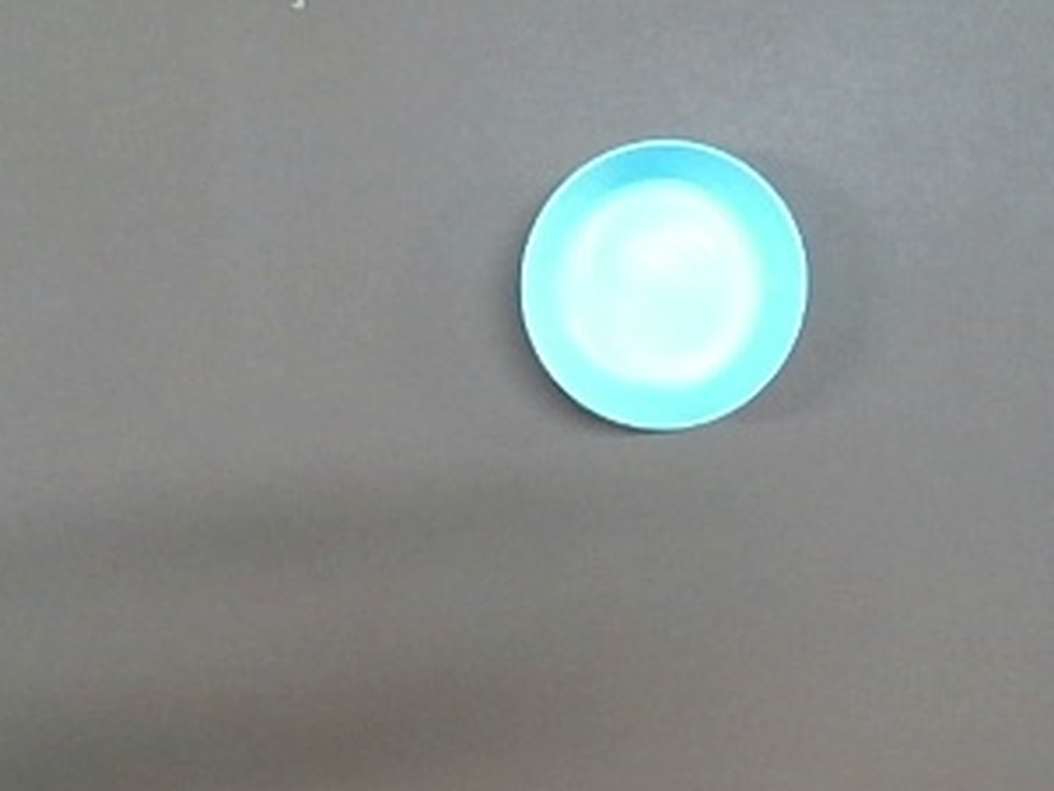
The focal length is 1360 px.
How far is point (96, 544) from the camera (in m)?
0.643
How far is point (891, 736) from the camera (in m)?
0.646
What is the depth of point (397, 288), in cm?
61.2
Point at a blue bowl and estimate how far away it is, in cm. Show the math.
Position in the image: (667, 281)
Endpoints: (560, 388), (765, 183)
Size in the image = √((765 − 560)² + (388 − 183)²) = 290 px
True size ≈ 12.5 cm
Distance = focal length × true size / size in the image = 1360 × 12.5 / 290 = 58.6 cm
